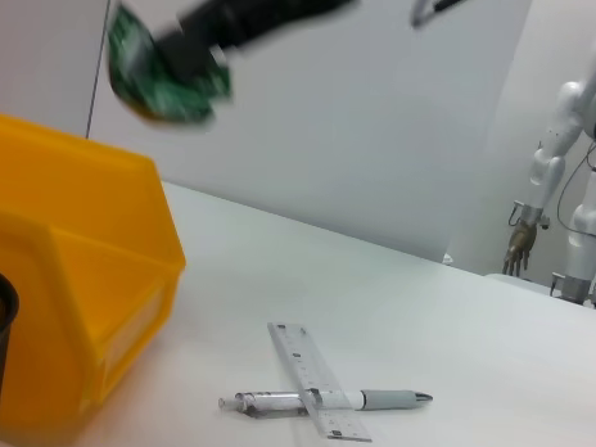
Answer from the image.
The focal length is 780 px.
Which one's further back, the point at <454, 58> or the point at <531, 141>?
The point at <531, 141>

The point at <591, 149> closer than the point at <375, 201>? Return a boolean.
False

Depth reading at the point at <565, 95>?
About 213 centimetres

